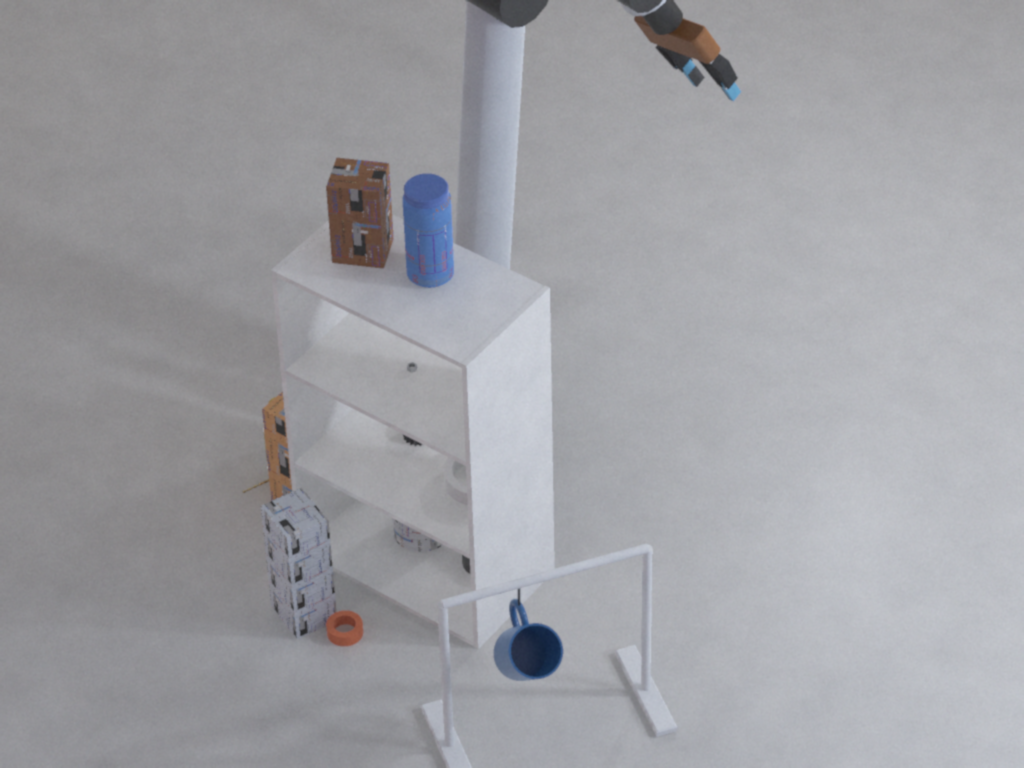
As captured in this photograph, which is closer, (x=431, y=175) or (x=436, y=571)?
(x=431, y=175)

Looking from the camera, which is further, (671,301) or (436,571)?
(671,301)

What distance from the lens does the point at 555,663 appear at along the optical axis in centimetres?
422.8

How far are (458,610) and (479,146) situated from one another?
65.8 centimetres

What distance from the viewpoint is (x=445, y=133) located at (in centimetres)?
533.2

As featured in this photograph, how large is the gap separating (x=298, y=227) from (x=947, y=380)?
3.515 feet

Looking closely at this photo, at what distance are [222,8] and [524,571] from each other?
1.497 meters

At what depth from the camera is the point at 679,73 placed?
5.435 m

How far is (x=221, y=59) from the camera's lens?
5489 mm

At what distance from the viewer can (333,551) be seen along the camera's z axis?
15.215 ft

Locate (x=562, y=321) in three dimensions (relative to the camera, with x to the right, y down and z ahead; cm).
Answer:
(7.8, -9.7, 499.4)

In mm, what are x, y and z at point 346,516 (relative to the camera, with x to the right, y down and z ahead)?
(-241, 193, 4688)

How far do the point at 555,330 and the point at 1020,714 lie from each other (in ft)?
3.304

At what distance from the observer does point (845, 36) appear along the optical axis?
18.042 feet

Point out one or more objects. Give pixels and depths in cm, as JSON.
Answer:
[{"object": "box", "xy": [360, 212], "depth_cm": 420.9}, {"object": "mug", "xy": [527, 648], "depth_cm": 429.8}]

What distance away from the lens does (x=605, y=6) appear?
557.4cm

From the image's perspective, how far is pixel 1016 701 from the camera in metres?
4.418
